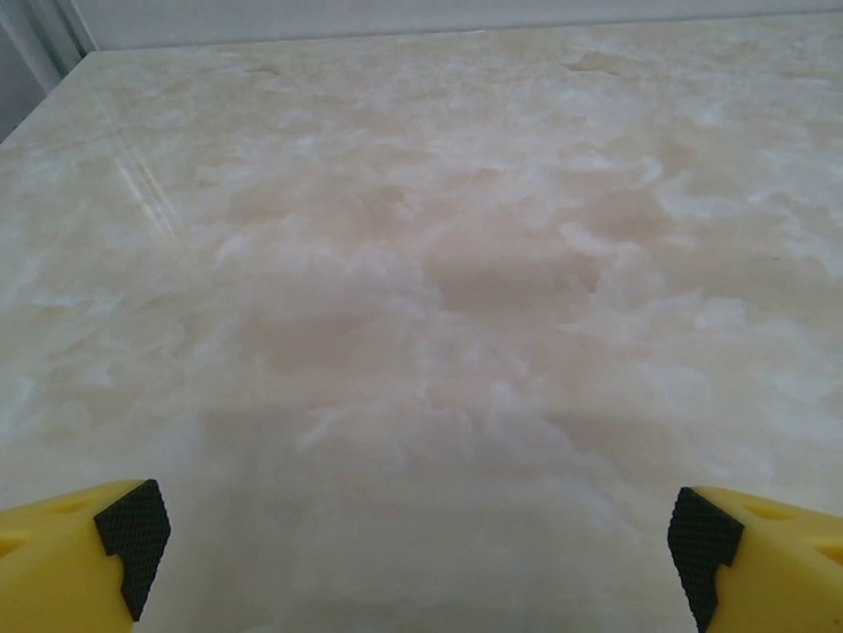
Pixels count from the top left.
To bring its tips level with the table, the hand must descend 62 millimetres.
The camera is 156 millimetres above the table.
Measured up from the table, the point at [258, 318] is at 0 millimetres.
